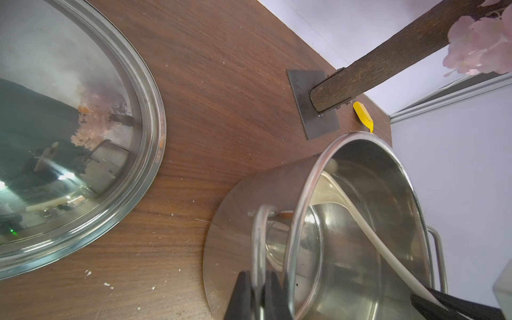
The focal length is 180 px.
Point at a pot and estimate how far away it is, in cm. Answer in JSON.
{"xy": [297, 246], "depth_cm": 11.1}
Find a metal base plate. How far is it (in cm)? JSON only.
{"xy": [320, 123], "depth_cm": 43.1}
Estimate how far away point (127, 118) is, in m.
0.21
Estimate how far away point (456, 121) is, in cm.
65.3
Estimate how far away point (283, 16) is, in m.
0.41
